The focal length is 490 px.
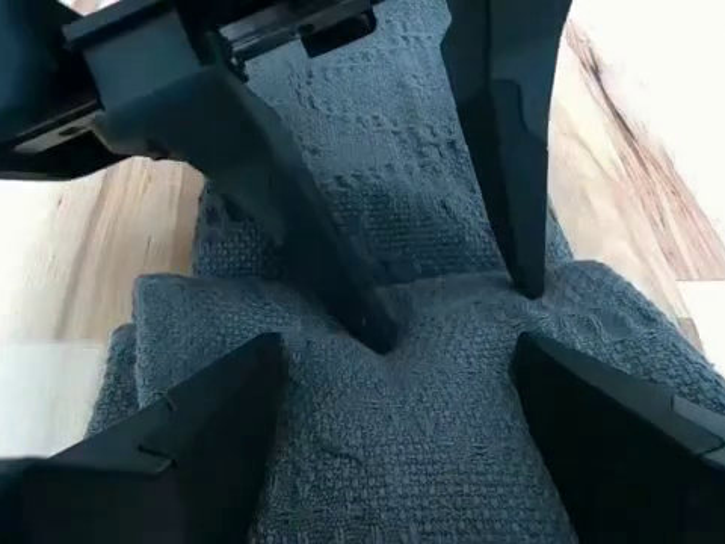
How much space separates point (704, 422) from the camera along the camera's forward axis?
66 millimetres

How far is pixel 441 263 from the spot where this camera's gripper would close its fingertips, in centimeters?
3.7

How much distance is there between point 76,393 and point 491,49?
0.13 m

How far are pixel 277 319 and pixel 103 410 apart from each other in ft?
0.13

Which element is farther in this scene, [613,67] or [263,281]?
[613,67]

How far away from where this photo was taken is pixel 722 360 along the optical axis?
136mm

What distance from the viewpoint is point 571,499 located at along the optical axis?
0.275 ft

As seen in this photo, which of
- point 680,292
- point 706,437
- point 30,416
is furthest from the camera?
point 680,292

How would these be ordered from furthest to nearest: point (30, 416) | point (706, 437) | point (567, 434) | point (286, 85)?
point (286, 85)
point (30, 416)
point (567, 434)
point (706, 437)

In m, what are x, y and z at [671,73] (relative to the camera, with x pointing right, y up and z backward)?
(0.130, 0.084, -0.204)

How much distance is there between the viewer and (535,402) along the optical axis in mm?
97

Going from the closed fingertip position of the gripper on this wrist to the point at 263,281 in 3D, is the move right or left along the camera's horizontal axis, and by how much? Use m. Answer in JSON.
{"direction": "left", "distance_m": 0.035}

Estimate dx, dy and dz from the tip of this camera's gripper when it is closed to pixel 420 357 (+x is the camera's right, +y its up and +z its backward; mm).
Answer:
(3, 0, 0)

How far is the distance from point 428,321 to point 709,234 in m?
0.11

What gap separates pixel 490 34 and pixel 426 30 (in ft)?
0.39

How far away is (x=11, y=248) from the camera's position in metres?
0.14

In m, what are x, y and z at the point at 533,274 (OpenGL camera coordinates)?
(0.043, -0.001, -0.123)

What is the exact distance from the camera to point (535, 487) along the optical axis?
0.290 ft

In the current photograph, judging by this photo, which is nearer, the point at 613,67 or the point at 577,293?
the point at 577,293

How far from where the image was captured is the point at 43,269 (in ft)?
0.47

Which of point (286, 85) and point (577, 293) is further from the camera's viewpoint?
point (286, 85)

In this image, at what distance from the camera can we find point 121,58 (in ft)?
0.31

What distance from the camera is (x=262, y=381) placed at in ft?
0.28

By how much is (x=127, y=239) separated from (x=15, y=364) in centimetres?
4.6

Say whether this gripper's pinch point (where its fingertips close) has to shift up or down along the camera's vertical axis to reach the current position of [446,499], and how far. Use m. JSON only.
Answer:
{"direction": "down", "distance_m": 0.022}

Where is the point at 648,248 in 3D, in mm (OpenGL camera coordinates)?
(92, 7, -156)
